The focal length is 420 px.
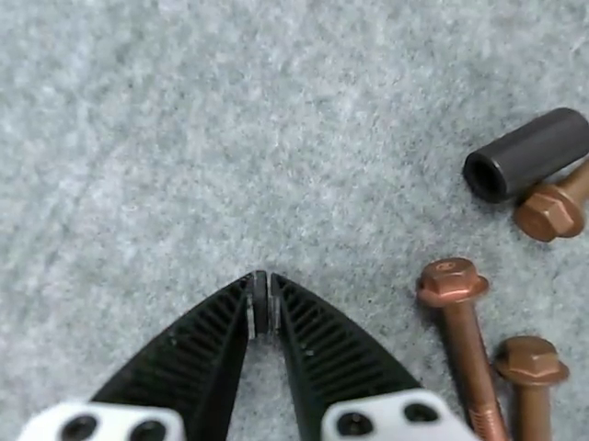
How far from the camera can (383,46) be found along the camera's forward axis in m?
0.127

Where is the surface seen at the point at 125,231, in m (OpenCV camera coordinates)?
(-0.044, 0.005, 0.117)

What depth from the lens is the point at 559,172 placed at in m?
0.137

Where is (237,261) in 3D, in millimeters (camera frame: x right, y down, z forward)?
(-13, 13, 121)

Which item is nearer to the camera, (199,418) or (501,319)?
(199,418)

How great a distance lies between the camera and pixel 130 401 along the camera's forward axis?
0.081 meters

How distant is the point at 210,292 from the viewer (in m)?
0.121

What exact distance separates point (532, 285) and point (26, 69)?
163 millimetres

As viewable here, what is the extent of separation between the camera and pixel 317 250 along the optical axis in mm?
124

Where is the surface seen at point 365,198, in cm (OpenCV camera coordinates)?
(2.5, -0.5, 12.6)

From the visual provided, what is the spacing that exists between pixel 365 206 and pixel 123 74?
0.078m

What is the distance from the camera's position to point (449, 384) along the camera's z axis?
13.2 cm

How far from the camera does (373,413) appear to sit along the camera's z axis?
7.6cm

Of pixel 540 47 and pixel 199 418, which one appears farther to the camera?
pixel 540 47

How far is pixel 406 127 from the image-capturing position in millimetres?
127

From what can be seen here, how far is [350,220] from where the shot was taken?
125mm

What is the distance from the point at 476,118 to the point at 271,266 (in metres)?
0.079

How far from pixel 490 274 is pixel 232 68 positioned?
0.101m

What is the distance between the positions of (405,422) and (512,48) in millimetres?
118
